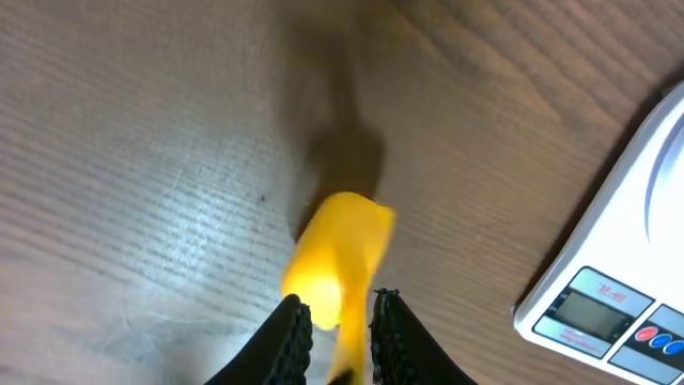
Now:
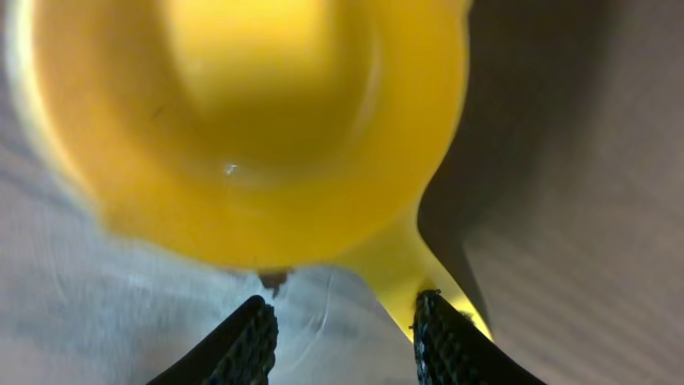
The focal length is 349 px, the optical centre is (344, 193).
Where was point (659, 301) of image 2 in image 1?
[458, 289]
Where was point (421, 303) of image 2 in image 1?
on the gripper
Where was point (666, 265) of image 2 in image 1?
[452, 269]
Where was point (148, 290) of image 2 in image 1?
[170, 321]
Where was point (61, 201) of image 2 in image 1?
[127, 282]
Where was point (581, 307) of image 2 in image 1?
[412, 300]
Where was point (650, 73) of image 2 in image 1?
[398, 180]
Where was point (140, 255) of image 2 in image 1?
[165, 303]
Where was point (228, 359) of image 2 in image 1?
on the gripper
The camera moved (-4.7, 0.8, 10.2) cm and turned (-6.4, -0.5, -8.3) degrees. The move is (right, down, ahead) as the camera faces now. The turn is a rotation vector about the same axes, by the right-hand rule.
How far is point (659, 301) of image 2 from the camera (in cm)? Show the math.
Same point in image 1: (458, 289)
Lens distortion: small
Corrected for the turn = (458, 289) rotated by (6.4, 0.5, 8.3) degrees = (446, 264)
Shift in x = 446 - 659 = -213 px
Pixels from centre = 446 - 344 = 102 px
Depth = (focal length * move right - pixels from centre * move ahead) / shift = (349 * (-4.7) - 102 * 10.2) / (-213) = (-1640.3 - 1040.4) / (-213) = -2680.7 / (-213) = 12.6 cm
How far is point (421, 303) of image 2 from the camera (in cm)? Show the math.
Same point in image 1: it moves with the camera, so can't triangulate
Estimated depth ≈ 10.9 cm
